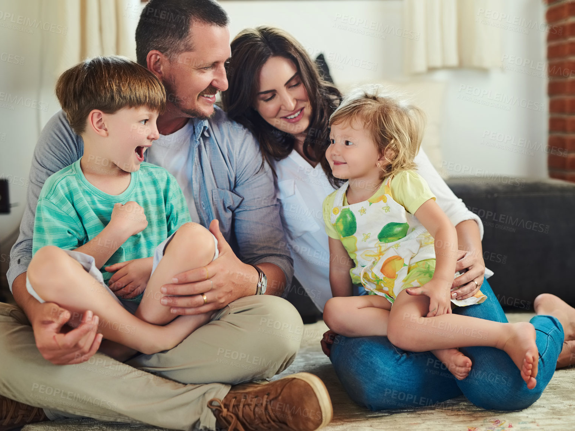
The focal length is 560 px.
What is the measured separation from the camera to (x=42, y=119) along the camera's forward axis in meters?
2.54

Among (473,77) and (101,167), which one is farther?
(473,77)

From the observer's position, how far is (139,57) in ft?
4.46

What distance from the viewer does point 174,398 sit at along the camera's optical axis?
3.32 ft

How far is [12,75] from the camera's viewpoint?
2.51 m

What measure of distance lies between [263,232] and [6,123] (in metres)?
1.70

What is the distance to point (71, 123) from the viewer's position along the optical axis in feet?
3.83

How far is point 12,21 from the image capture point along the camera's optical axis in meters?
2.48

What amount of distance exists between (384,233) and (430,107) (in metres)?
1.34

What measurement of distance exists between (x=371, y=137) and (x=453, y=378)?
53cm

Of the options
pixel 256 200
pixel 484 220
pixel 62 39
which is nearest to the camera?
pixel 256 200

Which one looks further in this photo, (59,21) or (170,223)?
(59,21)

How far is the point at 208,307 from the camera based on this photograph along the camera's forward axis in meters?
1.09

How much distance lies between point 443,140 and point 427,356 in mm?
1821

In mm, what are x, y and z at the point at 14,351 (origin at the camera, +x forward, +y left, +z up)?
(1013, 488, -243)

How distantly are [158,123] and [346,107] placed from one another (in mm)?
464

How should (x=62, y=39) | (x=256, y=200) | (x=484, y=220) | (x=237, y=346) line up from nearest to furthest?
1. (x=237, y=346)
2. (x=256, y=200)
3. (x=484, y=220)
4. (x=62, y=39)

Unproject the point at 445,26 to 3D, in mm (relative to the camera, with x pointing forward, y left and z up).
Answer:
(2645, -746, 894)

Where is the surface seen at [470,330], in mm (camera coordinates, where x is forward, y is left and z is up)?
(1069, -351, -221)

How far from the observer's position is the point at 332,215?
4.18ft

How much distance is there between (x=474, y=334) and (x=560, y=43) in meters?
1.94

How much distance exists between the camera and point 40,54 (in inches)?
99.9

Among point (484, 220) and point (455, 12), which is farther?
point (455, 12)
